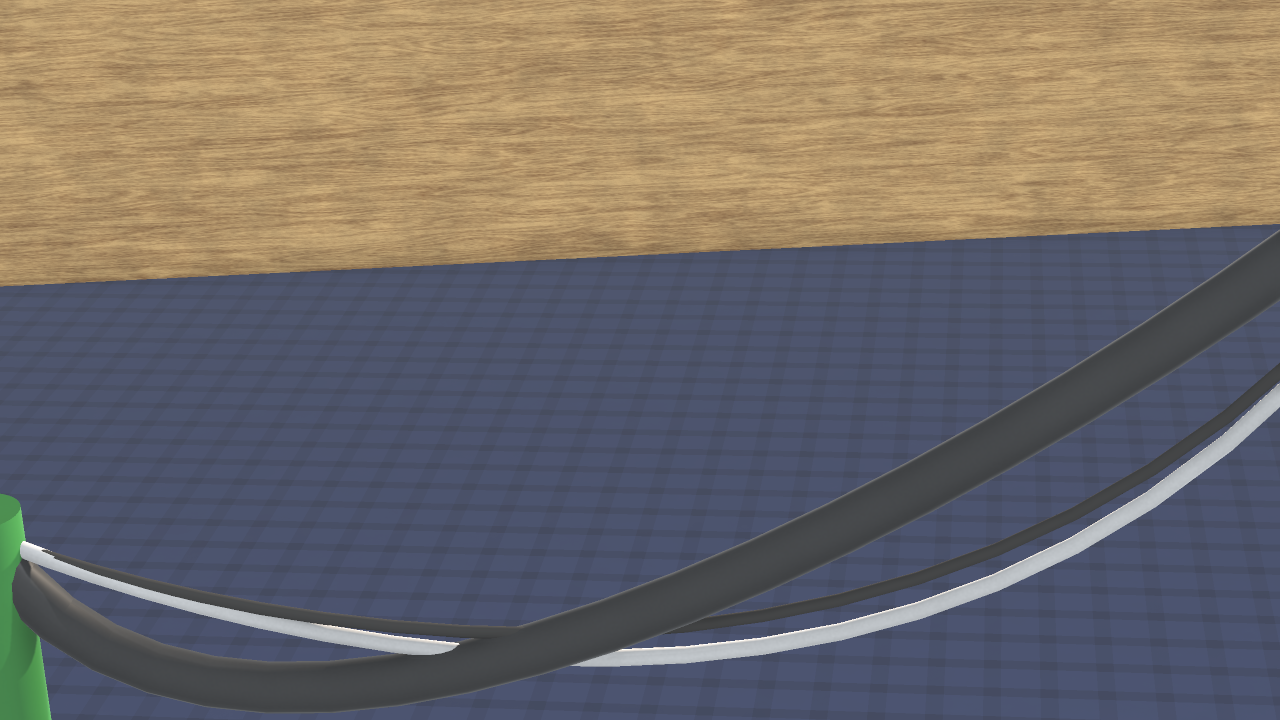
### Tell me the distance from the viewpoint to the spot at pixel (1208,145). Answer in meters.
3.68 m

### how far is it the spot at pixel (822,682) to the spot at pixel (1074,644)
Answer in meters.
0.27 m

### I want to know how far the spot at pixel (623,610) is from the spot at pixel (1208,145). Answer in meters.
3.22 m

